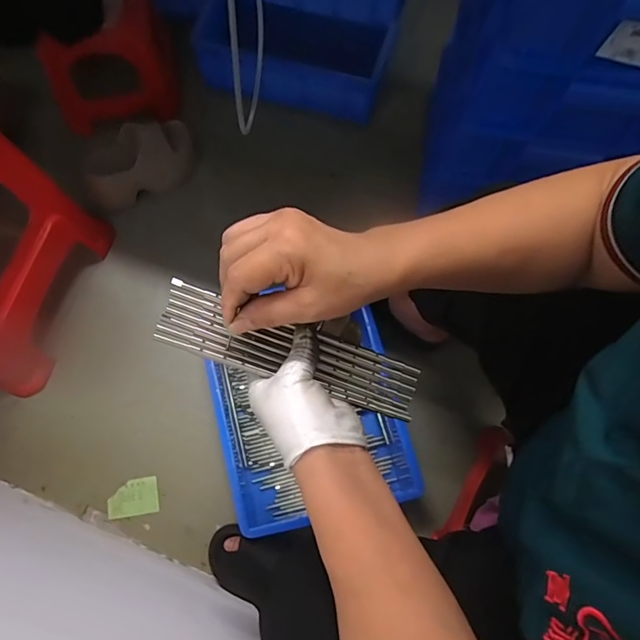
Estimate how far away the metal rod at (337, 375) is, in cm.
35.7
